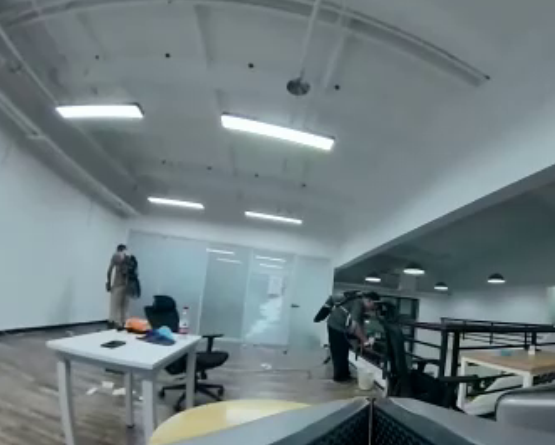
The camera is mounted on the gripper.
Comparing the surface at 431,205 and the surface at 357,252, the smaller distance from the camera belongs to the surface at 431,205.
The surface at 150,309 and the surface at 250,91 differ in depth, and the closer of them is the surface at 150,309.
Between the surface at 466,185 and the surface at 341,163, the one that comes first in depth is the surface at 466,185.
